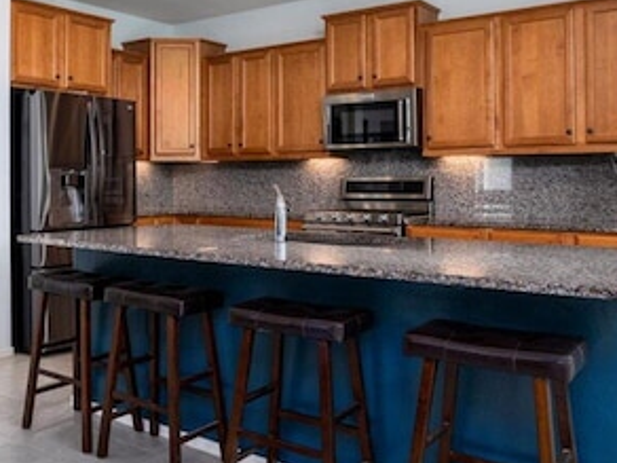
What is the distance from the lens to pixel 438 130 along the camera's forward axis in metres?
4.97

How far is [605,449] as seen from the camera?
7.02 feet

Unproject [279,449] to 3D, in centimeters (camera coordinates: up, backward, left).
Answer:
(-80, -260, 12)

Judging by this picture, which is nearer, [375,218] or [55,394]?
[55,394]

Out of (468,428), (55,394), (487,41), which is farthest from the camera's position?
(487,41)

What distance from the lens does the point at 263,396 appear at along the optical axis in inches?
104

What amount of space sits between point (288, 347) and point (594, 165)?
9.56 ft

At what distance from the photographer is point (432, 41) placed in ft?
16.2

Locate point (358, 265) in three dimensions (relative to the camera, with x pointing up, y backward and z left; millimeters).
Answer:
(-98, -2111, -140)

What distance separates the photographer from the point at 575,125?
4485 mm

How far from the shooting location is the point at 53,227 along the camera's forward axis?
4.47 meters

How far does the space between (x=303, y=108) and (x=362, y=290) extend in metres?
3.28

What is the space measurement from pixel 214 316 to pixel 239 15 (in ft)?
13.4

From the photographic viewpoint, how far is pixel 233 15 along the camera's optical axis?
6.27m

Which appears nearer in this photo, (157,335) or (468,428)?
(468,428)

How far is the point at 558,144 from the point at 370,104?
4.26 feet

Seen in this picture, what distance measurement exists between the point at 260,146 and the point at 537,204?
2.18 m

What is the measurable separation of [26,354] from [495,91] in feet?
11.7

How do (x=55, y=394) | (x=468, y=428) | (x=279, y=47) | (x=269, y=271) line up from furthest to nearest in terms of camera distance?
(x=279, y=47) > (x=55, y=394) > (x=269, y=271) > (x=468, y=428)

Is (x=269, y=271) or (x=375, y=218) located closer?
(x=269, y=271)

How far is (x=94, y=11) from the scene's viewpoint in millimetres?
5821

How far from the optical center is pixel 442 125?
4.96m

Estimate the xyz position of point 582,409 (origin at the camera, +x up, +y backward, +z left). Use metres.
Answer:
(-0.51, -2.17, -0.78)
